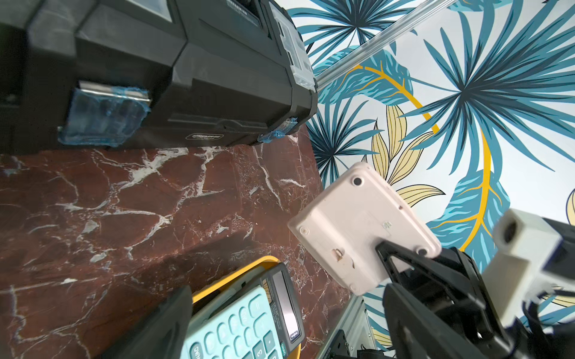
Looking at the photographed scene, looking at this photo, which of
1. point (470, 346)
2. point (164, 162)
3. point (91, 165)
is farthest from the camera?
point (164, 162)

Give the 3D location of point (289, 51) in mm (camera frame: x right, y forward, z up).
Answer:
(3, 325, 192)

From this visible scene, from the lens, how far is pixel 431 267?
0.19 m

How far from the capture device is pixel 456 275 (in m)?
0.19

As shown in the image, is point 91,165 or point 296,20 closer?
point 91,165

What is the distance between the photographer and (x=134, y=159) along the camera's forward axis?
10.43 inches

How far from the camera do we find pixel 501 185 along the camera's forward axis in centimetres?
52.0

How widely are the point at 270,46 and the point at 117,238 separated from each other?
292mm

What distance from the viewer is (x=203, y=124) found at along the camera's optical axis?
0.763ft

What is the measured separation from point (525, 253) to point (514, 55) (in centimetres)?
62.2

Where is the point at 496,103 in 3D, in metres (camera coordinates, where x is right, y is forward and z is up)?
(0.548, 0.525, 0.185)

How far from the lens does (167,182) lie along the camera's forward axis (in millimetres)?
292

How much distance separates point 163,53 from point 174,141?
0.516 feet

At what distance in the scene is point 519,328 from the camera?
7.29 inches

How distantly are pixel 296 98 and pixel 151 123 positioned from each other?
0.20 metres

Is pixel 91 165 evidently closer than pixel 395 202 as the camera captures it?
No

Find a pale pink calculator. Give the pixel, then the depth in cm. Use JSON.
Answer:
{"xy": [358, 227], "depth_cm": 21.9}

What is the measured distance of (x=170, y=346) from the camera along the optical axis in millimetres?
81
